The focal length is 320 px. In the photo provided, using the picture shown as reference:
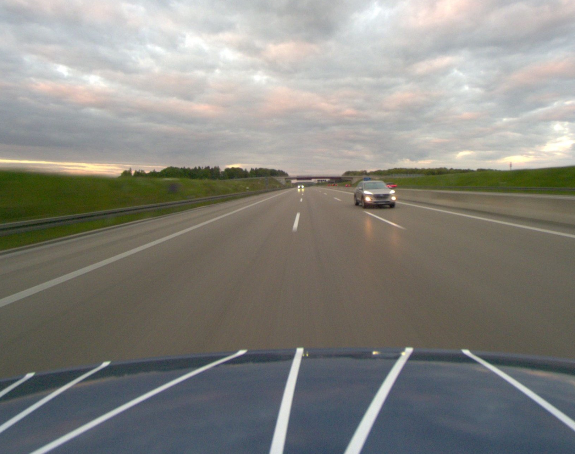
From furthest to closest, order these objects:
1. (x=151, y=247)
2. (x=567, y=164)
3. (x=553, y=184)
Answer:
(x=567, y=164) → (x=553, y=184) → (x=151, y=247)

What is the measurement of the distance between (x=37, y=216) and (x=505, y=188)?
4743 cm

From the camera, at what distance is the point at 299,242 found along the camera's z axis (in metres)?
9.19

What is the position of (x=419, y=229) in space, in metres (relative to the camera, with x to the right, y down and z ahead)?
(4.41, 0.04, 10.64)

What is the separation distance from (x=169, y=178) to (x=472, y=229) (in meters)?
27.4

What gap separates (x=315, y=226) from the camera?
12.2m

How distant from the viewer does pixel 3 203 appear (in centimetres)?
1239

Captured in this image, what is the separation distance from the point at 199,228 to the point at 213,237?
268 cm

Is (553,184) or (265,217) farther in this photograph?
(553,184)

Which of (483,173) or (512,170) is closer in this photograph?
(512,170)

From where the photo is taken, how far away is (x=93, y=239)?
1151 cm

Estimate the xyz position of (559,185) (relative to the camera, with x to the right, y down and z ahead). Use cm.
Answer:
(3224, -491, 3645)

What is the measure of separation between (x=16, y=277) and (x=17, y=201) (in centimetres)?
823

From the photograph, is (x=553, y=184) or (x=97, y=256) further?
(x=553, y=184)

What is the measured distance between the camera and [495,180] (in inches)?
1993

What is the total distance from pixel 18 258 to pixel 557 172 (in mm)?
51843

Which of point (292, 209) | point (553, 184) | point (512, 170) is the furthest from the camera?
point (512, 170)

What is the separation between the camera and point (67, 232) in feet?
40.2

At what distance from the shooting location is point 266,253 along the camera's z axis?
806 centimetres

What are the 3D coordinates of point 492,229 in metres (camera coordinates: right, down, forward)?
(6.60, 0.06, 10.15)

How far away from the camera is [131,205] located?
19.9m

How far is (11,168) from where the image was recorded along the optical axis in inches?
562

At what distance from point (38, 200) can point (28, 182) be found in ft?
3.15
